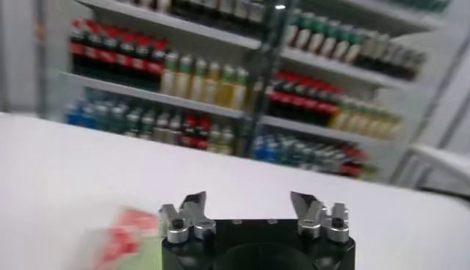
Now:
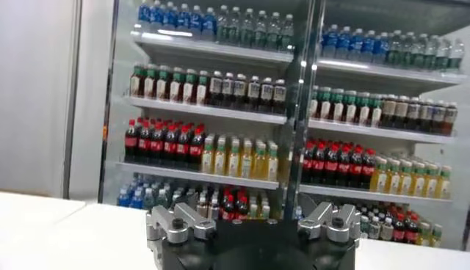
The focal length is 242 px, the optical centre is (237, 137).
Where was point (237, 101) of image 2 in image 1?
[207, 15]
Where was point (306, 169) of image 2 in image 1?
[272, 101]
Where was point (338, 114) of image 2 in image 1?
[314, 46]
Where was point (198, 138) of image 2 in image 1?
[159, 54]
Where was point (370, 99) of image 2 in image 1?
[349, 34]
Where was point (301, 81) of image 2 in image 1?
[282, 0]
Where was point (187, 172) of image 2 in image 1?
[146, 91]
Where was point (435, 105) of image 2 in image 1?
[408, 50]
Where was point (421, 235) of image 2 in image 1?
[364, 170]
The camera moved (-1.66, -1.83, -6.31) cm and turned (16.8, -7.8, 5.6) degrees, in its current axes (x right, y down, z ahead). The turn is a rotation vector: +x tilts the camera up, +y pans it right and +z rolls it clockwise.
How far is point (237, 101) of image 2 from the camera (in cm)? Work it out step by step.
Same point in image 1: (207, 15)
Lens distortion: small
Without the rotation = (207, 15) rotated by (-16.8, 7.8, -5.6) degrees = (234, 97)
Parallax in y = 97 - 101 = -4 px, too small to triangulate
Depth by eye ≈ 136.0 cm
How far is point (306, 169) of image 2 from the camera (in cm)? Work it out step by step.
Same point in image 1: (272, 101)
Lens distortion: small
Without the rotation = (272, 101) rotated by (-16.8, 7.8, -5.6) degrees = (306, 167)
Parallax in y = 167 - 169 = -2 px, too small to triangulate
Depth by eye ≈ 135.0 cm
